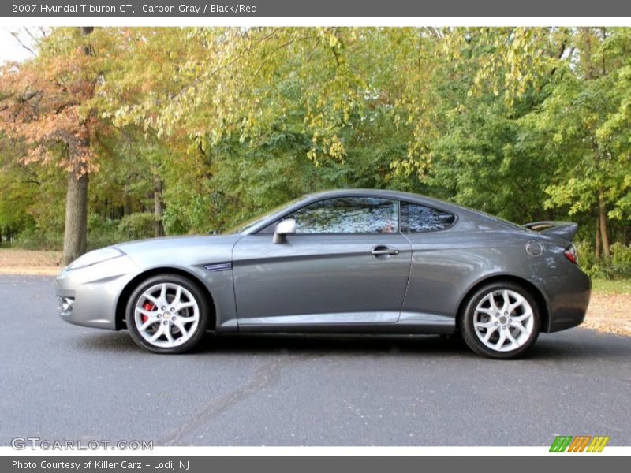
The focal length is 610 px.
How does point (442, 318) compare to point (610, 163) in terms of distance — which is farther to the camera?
point (610, 163)

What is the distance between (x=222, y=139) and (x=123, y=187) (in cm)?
1788

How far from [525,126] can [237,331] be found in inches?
487

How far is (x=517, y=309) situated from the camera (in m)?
5.49

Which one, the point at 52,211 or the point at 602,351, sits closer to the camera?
the point at 602,351

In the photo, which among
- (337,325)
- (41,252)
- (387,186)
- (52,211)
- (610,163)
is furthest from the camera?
(52,211)

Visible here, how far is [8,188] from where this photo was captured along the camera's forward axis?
3284 centimetres

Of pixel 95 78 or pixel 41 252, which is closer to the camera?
pixel 95 78

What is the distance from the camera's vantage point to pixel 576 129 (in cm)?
1428

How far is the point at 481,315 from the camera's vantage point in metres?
5.45

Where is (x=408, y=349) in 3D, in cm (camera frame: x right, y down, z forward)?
(89, 109, 589)

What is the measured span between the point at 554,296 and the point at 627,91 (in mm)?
9158

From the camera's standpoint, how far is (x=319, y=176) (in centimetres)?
1848

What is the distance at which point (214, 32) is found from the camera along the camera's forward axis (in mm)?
9062

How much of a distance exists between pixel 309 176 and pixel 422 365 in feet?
44.6

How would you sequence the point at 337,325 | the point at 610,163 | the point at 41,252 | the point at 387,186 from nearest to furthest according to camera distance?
the point at 337,325
the point at 610,163
the point at 387,186
the point at 41,252

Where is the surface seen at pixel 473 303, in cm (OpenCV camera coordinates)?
(140, 59, 540)

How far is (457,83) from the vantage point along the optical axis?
1841cm

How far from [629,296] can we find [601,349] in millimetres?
6061

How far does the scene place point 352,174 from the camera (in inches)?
788

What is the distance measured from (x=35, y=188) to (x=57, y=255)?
13487 millimetres

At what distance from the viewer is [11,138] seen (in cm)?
1717

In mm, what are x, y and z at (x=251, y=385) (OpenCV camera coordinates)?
(-471, 1095, 4484)
